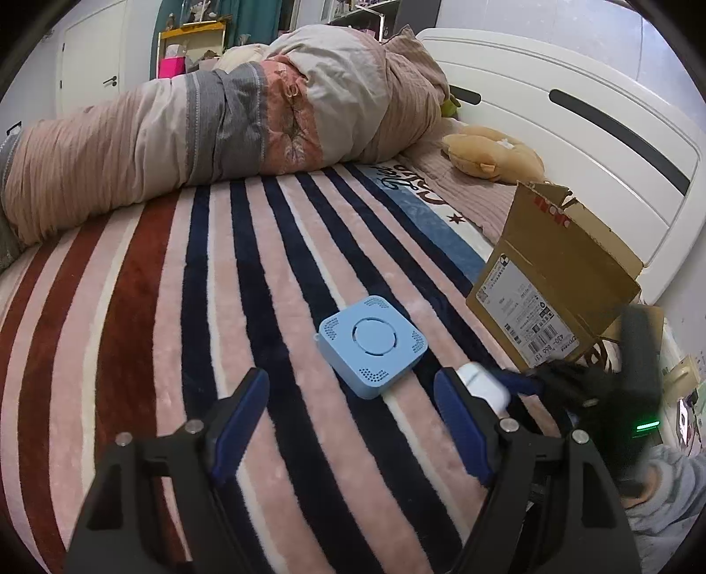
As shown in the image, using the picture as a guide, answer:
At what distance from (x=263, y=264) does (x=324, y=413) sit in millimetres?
198

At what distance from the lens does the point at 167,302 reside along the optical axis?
255mm

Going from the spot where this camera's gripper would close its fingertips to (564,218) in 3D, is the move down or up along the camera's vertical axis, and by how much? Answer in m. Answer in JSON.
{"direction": "up", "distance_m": 0.103}

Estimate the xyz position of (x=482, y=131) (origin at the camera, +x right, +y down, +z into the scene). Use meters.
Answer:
(0.373, -0.477, 0.597)

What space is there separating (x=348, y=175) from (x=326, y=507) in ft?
1.97

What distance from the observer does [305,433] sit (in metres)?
0.20

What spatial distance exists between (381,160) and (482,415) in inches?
27.32

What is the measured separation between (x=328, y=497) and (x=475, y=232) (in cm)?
47.4

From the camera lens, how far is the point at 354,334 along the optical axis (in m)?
0.24

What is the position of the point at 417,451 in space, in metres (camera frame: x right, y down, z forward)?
(0.055, 0.128, 0.196)

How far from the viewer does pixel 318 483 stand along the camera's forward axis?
0.551 ft

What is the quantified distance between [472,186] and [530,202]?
1.162 ft

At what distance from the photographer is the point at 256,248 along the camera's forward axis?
0.34 metres

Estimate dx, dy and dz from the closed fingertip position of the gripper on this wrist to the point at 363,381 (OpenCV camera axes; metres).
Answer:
(0.010, 0.031, 0.079)

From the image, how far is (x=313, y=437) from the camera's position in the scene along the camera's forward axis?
0.637ft

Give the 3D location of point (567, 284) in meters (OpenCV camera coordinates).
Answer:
(0.197, -0.013, 0.188)

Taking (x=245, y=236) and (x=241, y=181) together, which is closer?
(x=245, y=236)

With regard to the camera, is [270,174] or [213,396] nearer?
[213,396]

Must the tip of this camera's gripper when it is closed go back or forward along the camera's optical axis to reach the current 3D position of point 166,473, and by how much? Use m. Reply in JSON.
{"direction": "back", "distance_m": 0.080}

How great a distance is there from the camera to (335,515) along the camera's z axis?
0.15 meters

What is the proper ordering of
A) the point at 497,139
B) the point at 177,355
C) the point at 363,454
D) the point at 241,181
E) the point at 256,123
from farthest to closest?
the point at 497,139, the point at 241,181, the point at 256,123, the point at 177,355, the point at 363,454

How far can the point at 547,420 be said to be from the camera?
221 mm

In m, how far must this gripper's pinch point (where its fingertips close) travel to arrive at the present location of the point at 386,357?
0.10

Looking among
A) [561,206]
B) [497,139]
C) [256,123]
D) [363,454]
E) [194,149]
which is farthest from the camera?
[497,139]

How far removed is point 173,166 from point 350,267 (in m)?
0.37

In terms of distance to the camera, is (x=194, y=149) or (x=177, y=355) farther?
(x=194, y=149)

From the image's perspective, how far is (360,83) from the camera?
0.40 metres
